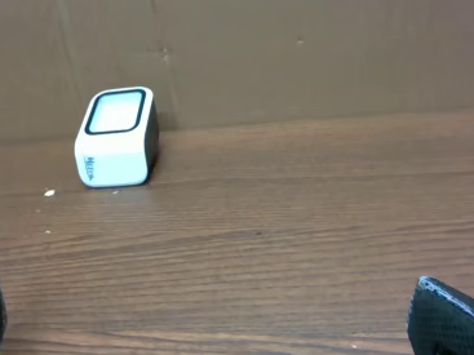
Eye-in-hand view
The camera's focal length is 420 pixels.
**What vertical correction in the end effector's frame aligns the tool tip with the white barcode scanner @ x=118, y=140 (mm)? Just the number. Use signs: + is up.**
-131

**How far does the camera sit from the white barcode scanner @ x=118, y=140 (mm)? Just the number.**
501

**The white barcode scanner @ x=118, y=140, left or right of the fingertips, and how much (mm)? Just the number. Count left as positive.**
105

